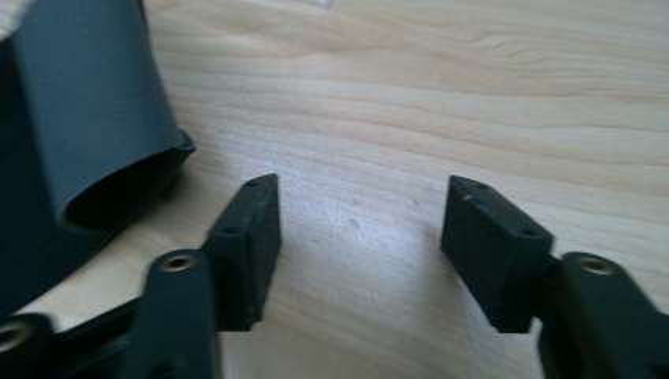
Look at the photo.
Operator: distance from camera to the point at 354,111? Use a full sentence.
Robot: From the look of it, the point at 354,111 is 14.2 cm from the camera.
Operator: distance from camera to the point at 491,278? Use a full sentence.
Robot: From the look of it, the point at 491,278 is 7.4 cm from the camera.
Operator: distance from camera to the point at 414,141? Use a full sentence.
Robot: From the look of it, the point at 414,141 is 13.4 cm from the camera.
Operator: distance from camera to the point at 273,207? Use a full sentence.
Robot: From the look of it, the point at 273,207 is 9.1 cm from the camera.
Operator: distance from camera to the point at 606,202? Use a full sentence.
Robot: From the look of it, the point at 606,202 is 12.1 cm from the camera.
